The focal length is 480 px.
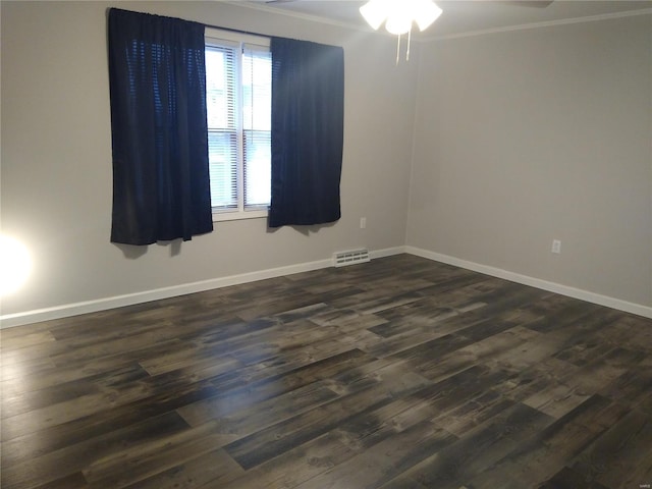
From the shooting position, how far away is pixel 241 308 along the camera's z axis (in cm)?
379

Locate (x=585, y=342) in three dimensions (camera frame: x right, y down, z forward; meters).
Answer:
(1.86, 0.71, 3.41)

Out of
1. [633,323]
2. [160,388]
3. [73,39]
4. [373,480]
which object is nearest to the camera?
[373,480]

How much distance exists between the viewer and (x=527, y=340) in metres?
3.41

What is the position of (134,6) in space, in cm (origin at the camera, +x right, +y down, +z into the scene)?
(-135, -168, 336)

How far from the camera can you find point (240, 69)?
3.99m

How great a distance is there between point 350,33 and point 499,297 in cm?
287

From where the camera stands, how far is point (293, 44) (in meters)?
4.18

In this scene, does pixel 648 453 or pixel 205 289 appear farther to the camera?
pixel 205 289

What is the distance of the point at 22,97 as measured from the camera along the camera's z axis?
10.0 ft

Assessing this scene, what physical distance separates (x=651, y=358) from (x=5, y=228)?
14.4 feet

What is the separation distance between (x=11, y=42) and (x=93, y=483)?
8.71 feet

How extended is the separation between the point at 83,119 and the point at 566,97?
12.9 ft

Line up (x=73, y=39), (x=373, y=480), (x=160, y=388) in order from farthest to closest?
(x=73, y=39)
(x=160, y=388)
(x=373, y=480)

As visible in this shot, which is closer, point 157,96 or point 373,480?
point 373,480

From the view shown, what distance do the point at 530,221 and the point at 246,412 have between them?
338 centimetres

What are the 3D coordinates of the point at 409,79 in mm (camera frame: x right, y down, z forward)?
(915, -1812, 5238)

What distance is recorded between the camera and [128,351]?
9.84 ft

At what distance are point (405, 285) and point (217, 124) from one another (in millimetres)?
2238

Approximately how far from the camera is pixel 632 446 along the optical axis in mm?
2279

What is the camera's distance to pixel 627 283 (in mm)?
4004

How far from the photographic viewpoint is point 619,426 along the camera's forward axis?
2.43m

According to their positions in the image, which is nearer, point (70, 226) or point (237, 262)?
point (70, 226)
